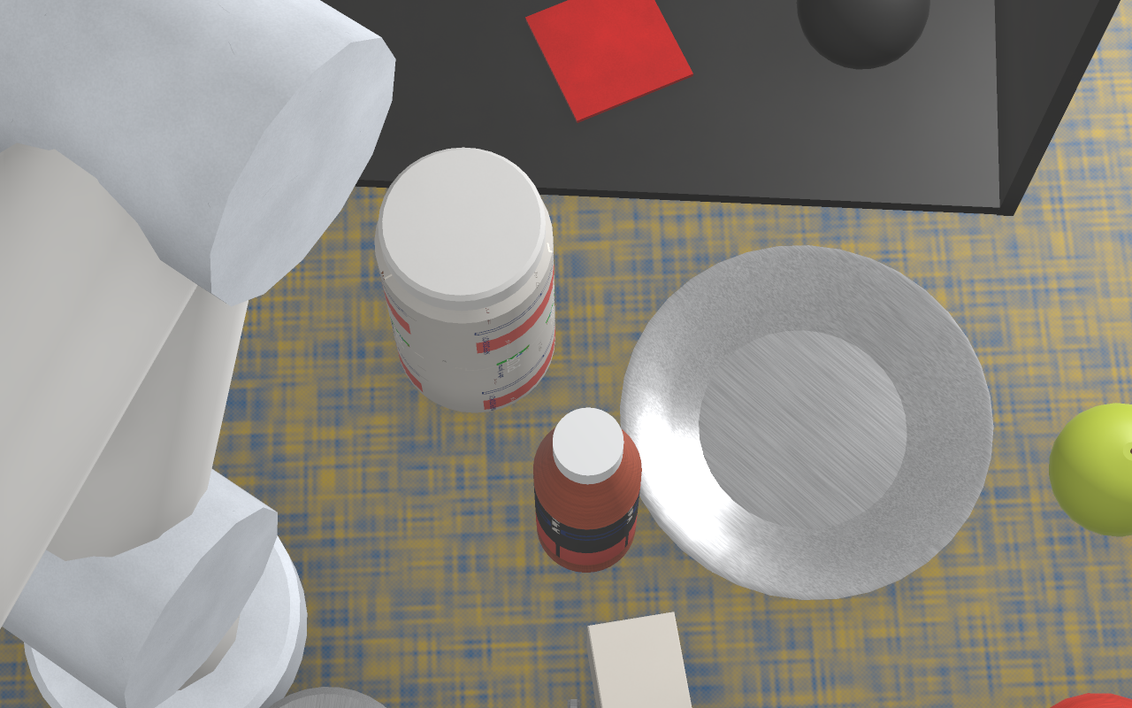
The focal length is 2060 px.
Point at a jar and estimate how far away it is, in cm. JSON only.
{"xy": [468, 278], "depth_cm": 87.4}
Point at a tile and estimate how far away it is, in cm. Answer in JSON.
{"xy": [608, 52], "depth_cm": 106.4}
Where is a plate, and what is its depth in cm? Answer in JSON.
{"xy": [807, 422], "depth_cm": 100.3}
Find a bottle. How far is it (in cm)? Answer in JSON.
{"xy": [586, 491], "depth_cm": 88.0}
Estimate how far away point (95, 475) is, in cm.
73.4
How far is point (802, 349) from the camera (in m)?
1.016
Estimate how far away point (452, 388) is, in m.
0.972
